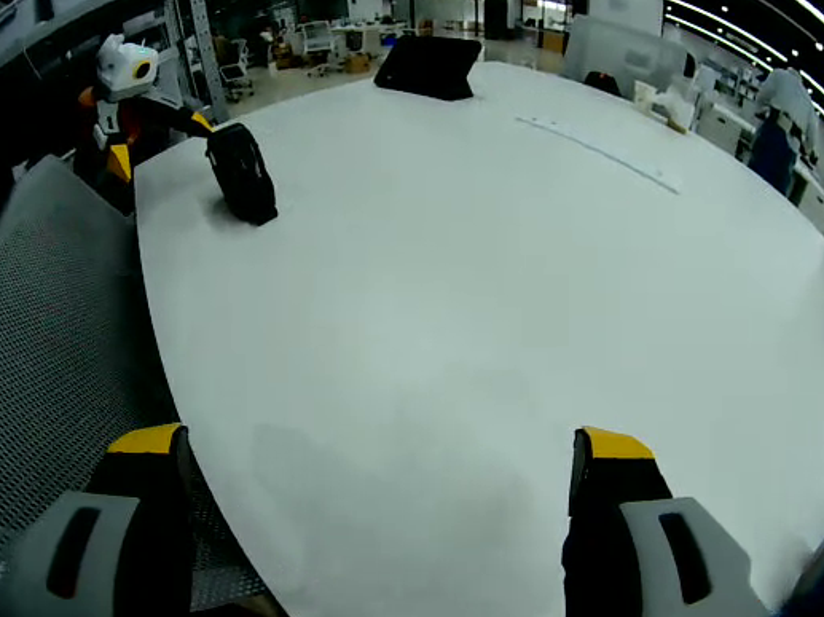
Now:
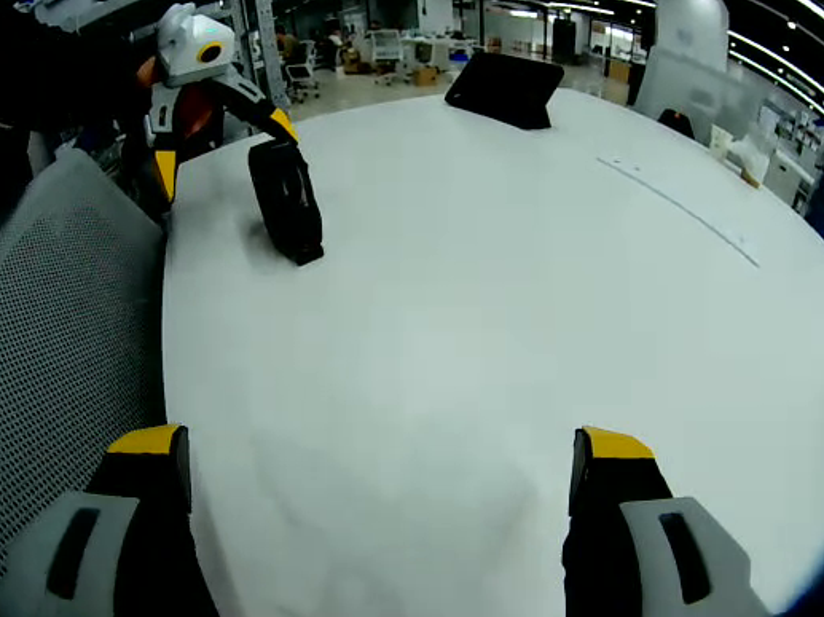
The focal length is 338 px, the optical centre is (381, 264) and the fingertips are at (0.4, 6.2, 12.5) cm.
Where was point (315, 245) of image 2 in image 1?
[270, 208]
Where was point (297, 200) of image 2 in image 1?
[252, 172]
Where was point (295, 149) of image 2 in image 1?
[247, 131]
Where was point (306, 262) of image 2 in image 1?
[264, 222]
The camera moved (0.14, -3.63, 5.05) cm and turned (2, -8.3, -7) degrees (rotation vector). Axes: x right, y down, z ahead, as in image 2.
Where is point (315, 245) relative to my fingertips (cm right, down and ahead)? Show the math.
In image 1: (270, 208)
Lens distortion: too large to triangulate
Depth ≈ 27.7 cm
Right of the camera = (x - centre x) * depth / focal length = (315 - 381) * 27.7 / 338 = -5.4 cm
Down from the camera = (y - centre y) * depth / focal length = (245 - 264) * 27.7 / 338 = -1.6 cm
Offset = (right, down, depth) - fingertips = (-5.4, -1.6, 27.7) - (0.4, 6.2, 12.5) = (-5.8, -7.8, 15.2) cm
Between the fingers? no
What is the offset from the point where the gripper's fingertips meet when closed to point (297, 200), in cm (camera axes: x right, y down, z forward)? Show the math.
In image 1: (252, 172)
Lens distortion: too large to triangulate
Depth ≈ 26.2 cm
Right of the camera ≈ -6.7 cm
Down from the camera ≈ -5.2 cm
Offset = (right, down, depth) - fingertips = (-6.7, -5.2, 26.2) - (0.4, 6.2, 12.5) = (-7.1, -11.4, 13.7) cm
Between the fingers? no
